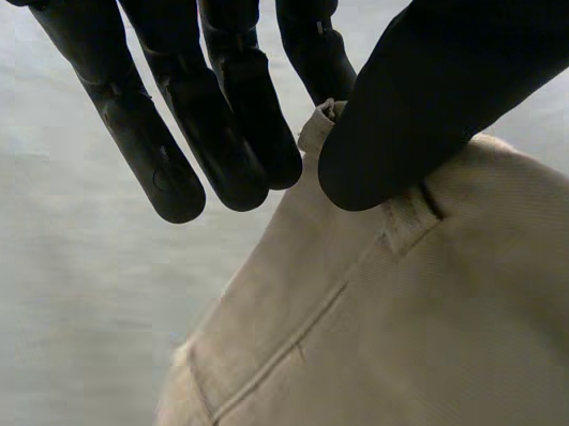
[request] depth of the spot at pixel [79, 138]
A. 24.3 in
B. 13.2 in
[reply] A
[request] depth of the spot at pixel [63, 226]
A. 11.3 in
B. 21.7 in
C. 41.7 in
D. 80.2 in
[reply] B
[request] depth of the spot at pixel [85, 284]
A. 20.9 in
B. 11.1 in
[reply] A
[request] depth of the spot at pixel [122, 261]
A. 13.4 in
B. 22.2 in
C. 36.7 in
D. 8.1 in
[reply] B
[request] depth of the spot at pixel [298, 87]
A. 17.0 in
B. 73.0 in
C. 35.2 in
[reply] C
